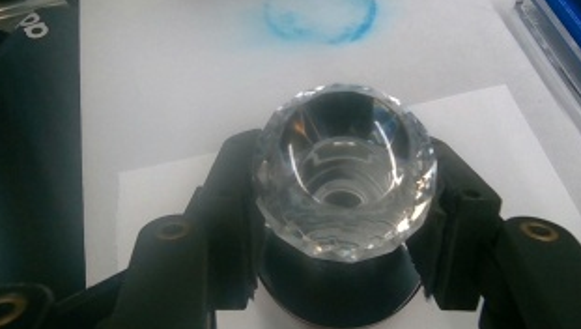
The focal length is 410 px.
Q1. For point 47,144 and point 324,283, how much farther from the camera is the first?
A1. Depth difference is 94 millimeters.

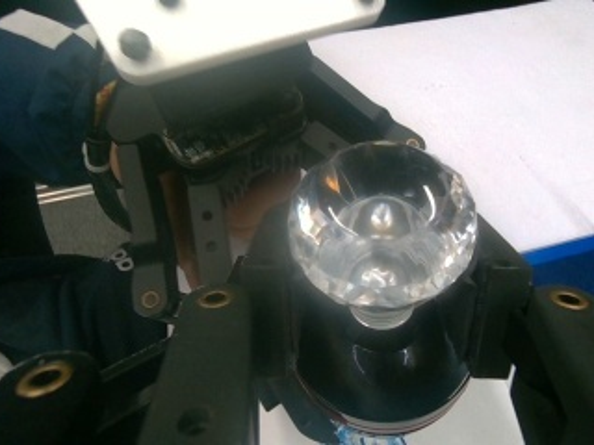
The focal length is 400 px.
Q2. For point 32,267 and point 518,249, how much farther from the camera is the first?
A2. Depth difference is 70 millimeters.

